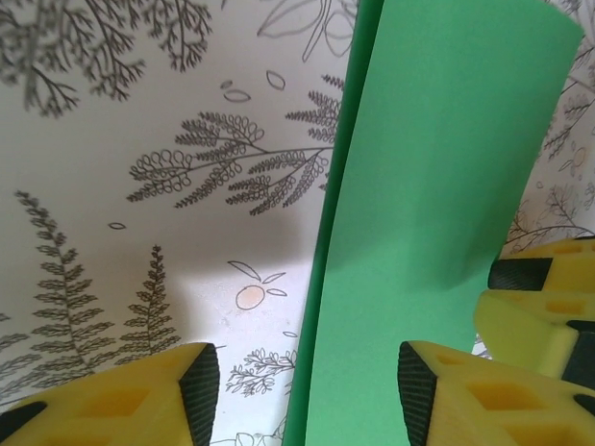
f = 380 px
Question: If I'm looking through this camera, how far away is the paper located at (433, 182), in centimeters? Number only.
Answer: 12

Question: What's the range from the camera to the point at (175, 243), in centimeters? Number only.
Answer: 9

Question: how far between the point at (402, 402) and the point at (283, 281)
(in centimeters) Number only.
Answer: 4

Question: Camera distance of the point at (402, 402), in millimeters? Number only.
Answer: 92

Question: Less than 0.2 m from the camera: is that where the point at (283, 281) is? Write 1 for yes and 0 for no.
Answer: 1

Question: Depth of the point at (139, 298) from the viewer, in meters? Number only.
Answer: 0.09

